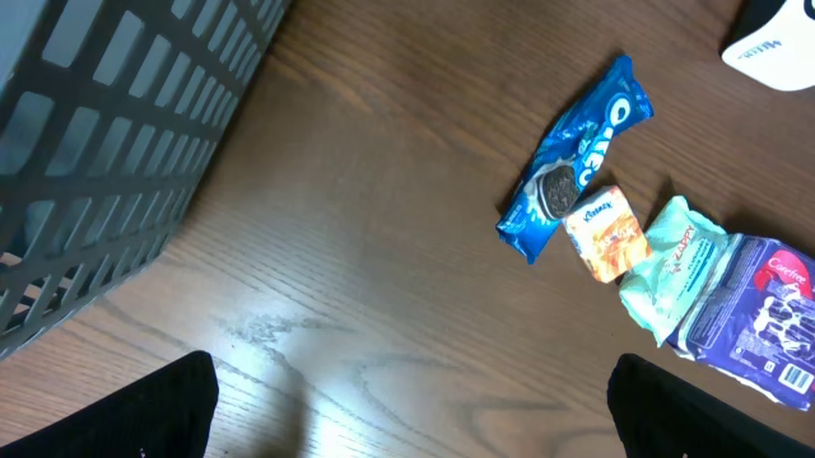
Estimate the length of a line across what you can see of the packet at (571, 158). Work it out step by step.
True span ≈ 17.4 cm
Edge pixels: (505, 240), (635, 80)
Span in pixels = √((635 - 505)² + (240 - 80)²) = 206 px
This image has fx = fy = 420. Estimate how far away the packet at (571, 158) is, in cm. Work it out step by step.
Depth = focal length × true span / span in pixels = 420 × 17.4 / 206 = 35.5 cm
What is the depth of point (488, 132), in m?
0.37
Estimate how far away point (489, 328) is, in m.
0.39
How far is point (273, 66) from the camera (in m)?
0.34
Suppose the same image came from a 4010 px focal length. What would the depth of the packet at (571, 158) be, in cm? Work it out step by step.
Depth = focal length × true span / span in pixels = 4010 × 17.4 / 206 = 338.7 cm
